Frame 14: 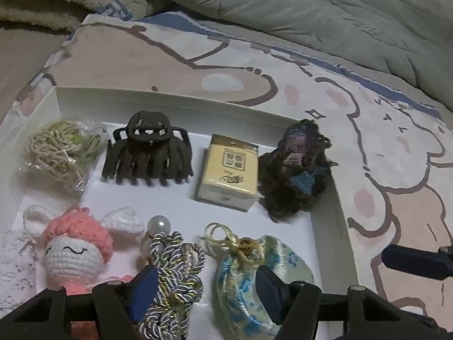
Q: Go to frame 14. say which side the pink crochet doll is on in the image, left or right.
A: left
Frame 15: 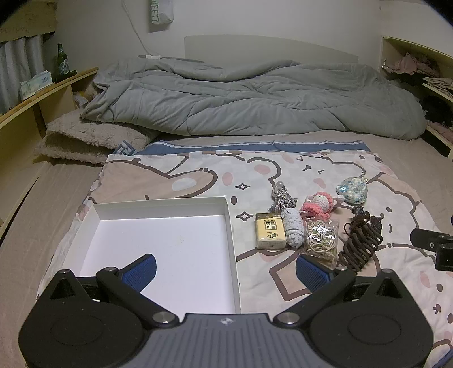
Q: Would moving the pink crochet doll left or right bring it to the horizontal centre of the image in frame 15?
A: left
